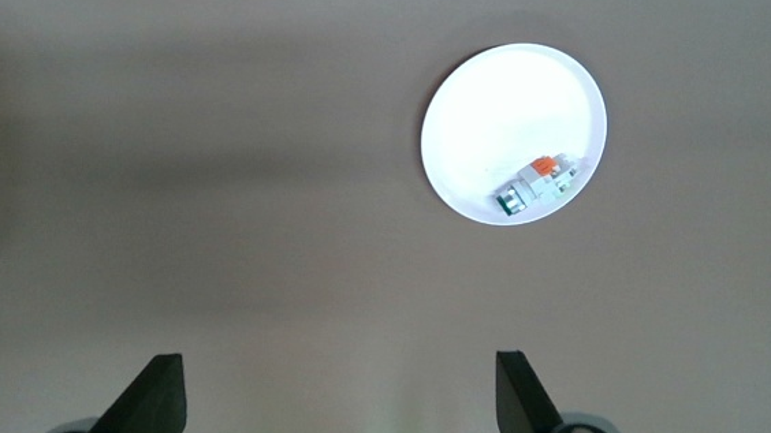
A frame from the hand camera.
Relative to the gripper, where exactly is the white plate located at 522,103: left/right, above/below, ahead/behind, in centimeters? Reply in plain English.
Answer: The displacement from the fingertips to the white plate located at 522,103 in the end-effector frame is 15.9 cm right, 8.4 cm up and 36.5 cm forward.
